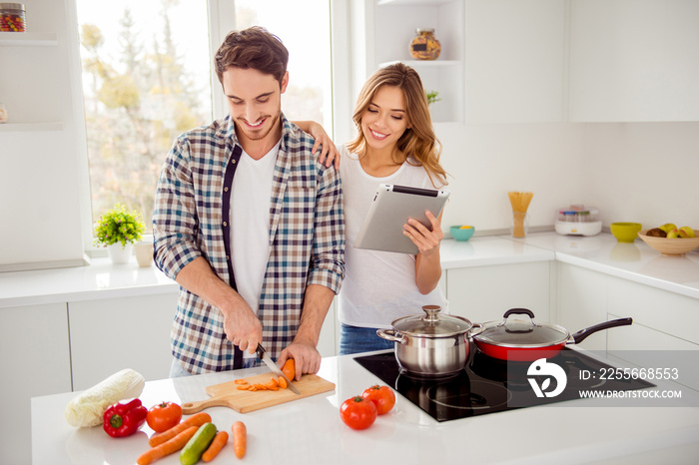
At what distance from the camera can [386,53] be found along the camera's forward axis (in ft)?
11.2

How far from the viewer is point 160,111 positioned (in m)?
3.27

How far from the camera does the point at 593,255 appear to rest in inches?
120

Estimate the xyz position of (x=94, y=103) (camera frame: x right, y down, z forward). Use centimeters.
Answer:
(-120, -61, 318)

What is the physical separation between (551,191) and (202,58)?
2.02 m

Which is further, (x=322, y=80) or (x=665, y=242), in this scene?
(x=322, y=80)

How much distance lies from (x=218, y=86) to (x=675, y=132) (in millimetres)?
2210

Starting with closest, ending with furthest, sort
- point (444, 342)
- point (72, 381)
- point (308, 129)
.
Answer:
point (444, 342) < point (308, 129) < point (72, 381)

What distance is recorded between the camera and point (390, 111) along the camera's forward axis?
2.00 m

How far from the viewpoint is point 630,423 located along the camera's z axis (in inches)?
53.0

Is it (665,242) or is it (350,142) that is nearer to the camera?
(350,142)

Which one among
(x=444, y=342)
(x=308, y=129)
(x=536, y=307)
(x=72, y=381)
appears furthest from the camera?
(x=536, y=307)

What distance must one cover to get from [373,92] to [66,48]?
165 centimetres

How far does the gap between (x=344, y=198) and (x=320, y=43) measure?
1689 mm

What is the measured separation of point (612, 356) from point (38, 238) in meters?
2.54

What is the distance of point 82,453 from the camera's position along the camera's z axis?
4.14ft

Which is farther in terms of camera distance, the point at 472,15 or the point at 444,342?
the point at 472,15

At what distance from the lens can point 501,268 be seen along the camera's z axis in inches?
122

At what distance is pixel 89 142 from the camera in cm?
320

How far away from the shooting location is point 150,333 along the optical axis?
269 cm

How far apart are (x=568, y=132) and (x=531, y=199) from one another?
1.46ft

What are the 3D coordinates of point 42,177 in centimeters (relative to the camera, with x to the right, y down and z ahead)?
(-134, -24, 295)

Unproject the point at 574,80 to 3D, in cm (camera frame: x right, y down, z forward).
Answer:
(114, -77, 341)
